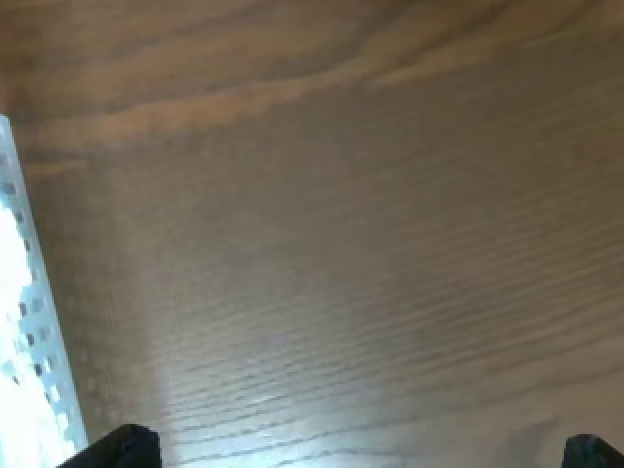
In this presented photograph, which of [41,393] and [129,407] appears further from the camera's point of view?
[129,407]

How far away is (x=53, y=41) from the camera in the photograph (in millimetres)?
318

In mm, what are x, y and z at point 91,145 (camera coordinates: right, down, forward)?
(-105, -43, 319)

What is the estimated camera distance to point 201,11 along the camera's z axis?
315mm

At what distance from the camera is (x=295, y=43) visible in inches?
12.34

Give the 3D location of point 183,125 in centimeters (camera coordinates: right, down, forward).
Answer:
(-6.1, -5.2, 31.7)

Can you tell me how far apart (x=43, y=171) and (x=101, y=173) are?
28 mm

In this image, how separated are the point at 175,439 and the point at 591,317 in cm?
21.4

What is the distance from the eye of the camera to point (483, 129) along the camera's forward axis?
311 millimetres

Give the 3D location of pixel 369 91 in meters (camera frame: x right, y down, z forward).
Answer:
(0.028, -0.069, 0.313)

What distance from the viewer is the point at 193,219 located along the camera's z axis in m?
0.319

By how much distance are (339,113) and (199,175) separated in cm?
7.4

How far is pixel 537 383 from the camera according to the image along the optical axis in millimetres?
314

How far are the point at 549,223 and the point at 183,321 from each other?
0.185 meters

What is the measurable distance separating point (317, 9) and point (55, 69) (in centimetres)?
12.8

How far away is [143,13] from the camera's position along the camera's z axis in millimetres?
316

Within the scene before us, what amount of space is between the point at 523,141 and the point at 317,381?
0.155 meters

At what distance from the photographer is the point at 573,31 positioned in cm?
30.7

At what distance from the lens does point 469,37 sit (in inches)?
12.19
